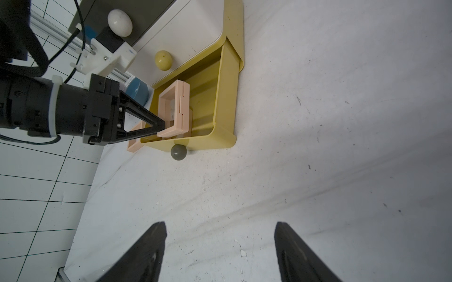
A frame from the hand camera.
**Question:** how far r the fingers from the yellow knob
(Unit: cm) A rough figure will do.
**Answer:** Roughly 26cm.

